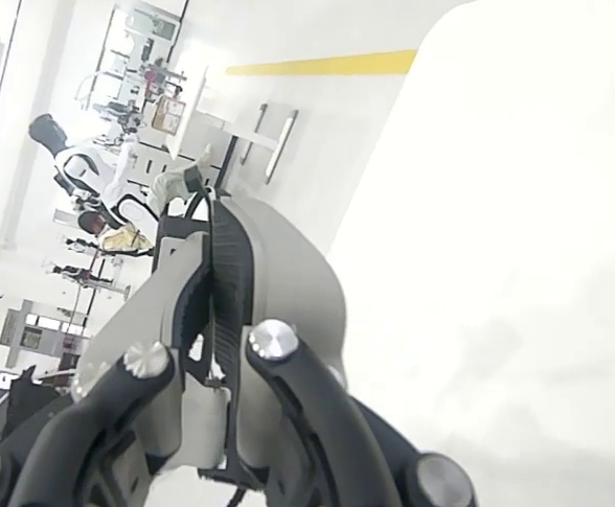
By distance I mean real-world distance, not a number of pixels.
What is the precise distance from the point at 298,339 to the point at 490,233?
0.391 metres

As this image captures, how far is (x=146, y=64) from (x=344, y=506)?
24.244 ft

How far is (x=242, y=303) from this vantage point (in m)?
0.103

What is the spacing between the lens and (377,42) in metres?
2.243

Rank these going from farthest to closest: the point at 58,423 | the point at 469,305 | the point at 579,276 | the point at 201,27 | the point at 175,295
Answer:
the point at 201,27 → the point at 469,305 → the point at 579,276 → the point at 175,295 → the point at 58,423

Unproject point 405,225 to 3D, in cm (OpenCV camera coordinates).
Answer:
(9.9, -3.3, 54.8)

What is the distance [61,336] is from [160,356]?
666.3 centimetres

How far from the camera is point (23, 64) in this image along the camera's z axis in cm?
608.7

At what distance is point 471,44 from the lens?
54.3cm

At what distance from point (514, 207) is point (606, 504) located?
215 mm

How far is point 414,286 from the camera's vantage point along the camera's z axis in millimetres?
506

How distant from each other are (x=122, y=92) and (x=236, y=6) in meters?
2.280

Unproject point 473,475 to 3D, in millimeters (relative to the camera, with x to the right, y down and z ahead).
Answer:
(117, 165, 396)

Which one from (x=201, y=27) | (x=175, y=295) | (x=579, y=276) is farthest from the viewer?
(x=201, y=27)

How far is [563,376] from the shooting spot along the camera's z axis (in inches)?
14.24

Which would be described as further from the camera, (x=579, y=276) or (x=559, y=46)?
(x=559, y=46)

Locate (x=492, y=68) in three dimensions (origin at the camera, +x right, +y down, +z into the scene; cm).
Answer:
(17.5, -18.7, 50.4)

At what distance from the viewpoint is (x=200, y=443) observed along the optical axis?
0.233 m

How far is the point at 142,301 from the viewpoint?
9.7cm

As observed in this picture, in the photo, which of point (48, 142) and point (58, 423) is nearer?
point (58, 423)

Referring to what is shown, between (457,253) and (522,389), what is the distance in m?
0.134

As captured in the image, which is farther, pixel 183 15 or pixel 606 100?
pixel 183 15

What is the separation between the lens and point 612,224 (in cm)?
36.4
